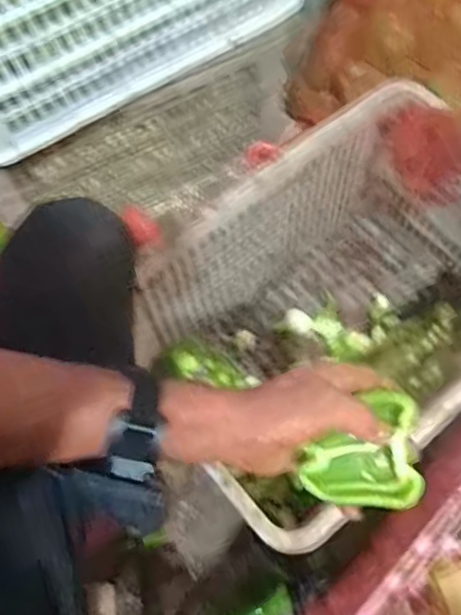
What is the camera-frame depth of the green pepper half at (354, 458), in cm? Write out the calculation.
Opposite edges: (294, 476), (423, 476)
True span across the view ≈ 9.6 cm
Span in the image = 423 − 294 = 129 px
Focal length ≈ 560 px
Depth = focal length × true span / span in the image = 560 × 9.6 / 129 = 41.7 cm
